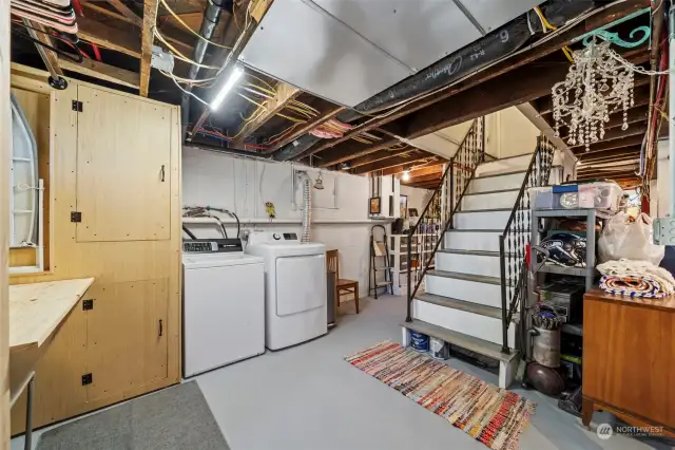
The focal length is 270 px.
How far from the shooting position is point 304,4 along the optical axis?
128 centimetres

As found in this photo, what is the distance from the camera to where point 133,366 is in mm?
2215

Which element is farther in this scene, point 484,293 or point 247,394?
point 484,293

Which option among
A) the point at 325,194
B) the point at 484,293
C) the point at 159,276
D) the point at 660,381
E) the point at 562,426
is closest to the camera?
the point at 660,381

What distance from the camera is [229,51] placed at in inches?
70.1

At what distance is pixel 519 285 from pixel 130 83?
12.3ft

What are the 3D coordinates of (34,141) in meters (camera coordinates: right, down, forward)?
(-2.11, -0.58, 1.89)

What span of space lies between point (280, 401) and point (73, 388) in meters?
1.49

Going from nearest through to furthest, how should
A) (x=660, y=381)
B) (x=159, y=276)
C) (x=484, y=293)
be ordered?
(x=660, y=381) < (x=159, y=276) < (x=484, y=293)

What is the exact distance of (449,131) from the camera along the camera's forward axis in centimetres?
446

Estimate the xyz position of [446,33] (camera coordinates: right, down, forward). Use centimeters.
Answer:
(58, -102, 145)

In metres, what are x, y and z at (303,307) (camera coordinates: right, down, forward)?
(-0.41, 0.98, 3.22)

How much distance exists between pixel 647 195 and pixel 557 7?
15.7ft

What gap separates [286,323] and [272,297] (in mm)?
350

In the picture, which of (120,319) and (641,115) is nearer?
(120,319)

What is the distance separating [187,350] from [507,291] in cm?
320

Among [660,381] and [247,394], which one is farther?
[247,394]

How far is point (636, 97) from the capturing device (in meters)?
2.42

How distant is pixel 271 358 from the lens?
2.88m

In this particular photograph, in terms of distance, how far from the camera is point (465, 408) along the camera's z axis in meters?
2.07

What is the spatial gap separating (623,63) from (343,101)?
5.77ft

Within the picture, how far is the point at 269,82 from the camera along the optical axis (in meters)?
2.25

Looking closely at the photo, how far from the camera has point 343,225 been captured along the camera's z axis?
498cm
